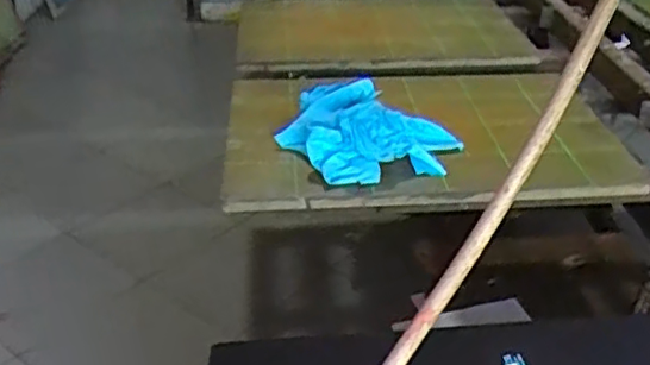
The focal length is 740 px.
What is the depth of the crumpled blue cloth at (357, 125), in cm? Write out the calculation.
Edge pixels: (276, 142), (463, 144)
Physical size ≈ 27.1 cm
Apparent size = √((463 − 276)² + (144 − 142)²) = 187 px
Depth = focal length × physical size ÷ apparent size = 740 × 27.1 ÷ 187 = 107.2 cm
